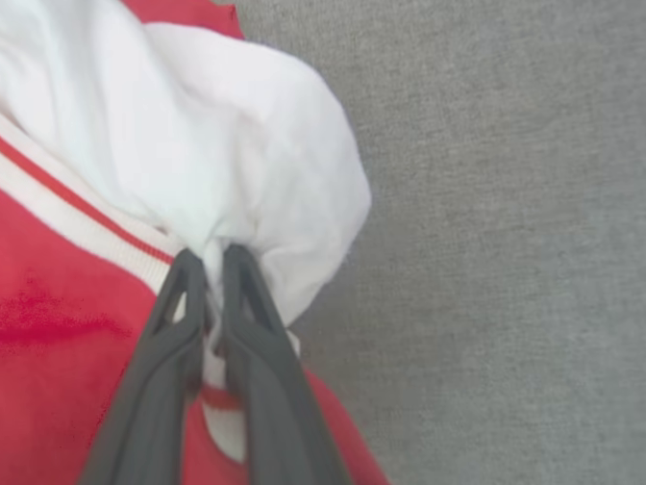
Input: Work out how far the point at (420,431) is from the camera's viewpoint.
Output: 15.3 centimeters
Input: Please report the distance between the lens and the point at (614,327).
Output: 15.5 centimeters
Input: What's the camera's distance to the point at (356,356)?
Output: 15.5 centimeters
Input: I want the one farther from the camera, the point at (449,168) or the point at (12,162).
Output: the point at (449,168)
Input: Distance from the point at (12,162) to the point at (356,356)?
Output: 11.5 centimeters
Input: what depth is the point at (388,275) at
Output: 15.7 centimeters
